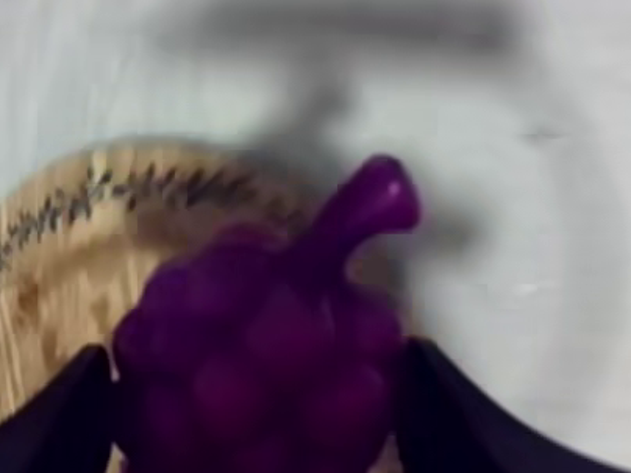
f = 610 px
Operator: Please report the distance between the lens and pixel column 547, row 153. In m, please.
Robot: 0.277 m.
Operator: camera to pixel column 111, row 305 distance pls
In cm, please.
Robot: 31.7 cm.
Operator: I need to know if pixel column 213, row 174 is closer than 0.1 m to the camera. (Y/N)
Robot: N.
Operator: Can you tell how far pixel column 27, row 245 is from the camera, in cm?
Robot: 31.7 cm.
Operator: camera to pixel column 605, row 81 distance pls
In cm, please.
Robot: 26.8 cm.
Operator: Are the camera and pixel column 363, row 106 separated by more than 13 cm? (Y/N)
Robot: Y.
